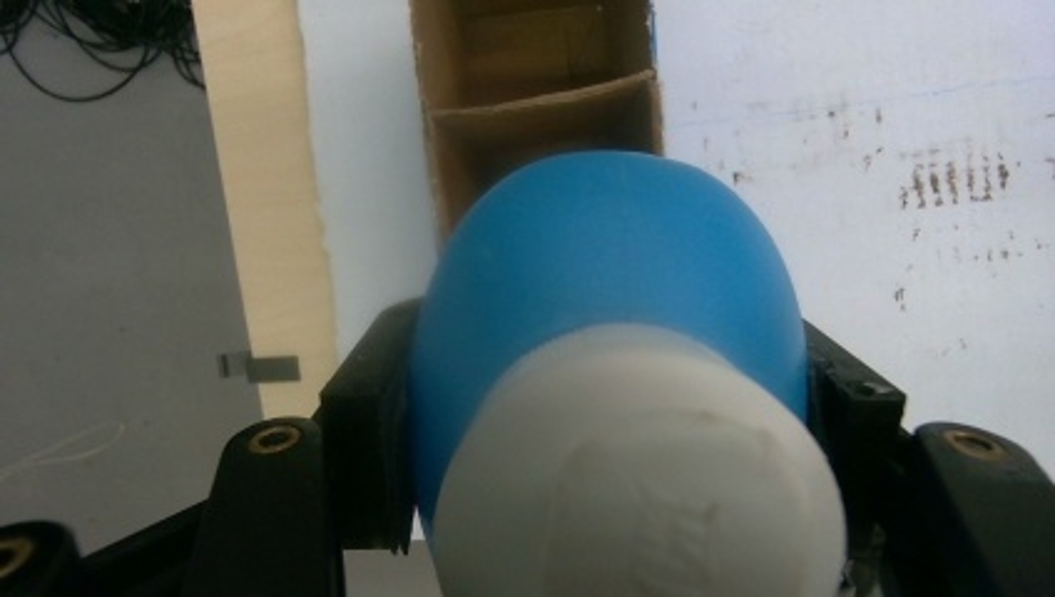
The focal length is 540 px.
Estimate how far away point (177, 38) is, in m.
1.051
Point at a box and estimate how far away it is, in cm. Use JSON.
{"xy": [536, 73], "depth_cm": 37.8}
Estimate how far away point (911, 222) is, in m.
0.378
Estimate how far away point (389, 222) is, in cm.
40.9
